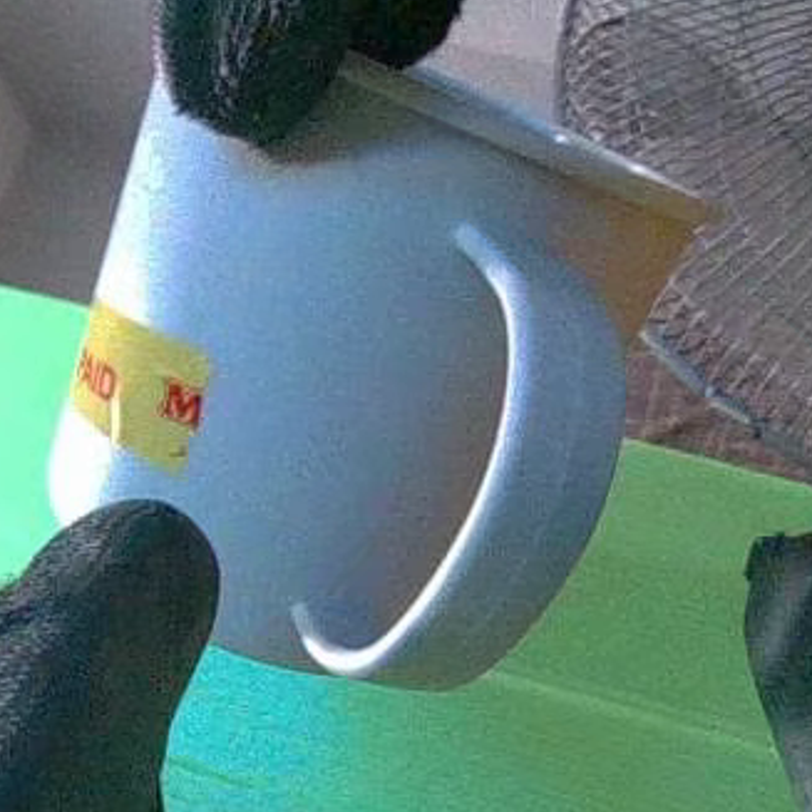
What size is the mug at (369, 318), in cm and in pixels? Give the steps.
True size ≈ 8.2 cm
Edges: (248, 656), (455, 82)
Size in the image = √((455 - 248)² + (656 - 82)²) = 610 px
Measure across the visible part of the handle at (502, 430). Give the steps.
True size ≈ 5.3 cm
Edges: (394, 683), (571, 272)
Size in the image = √((571 - 394)² + (683 - 272)²) = 447 px
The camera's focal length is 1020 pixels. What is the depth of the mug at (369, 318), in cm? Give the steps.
Distance = focal length × true size / size in the image = 1020 × 8.2 / 610 = 13.7 cm
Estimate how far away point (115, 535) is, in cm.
9.2
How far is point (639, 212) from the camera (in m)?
0.132
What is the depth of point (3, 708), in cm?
6.6
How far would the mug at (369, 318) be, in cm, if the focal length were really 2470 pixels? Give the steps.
Distance = focal length × true size / size in the image = 2470 × 8.2 / 610 = 33.2 cm
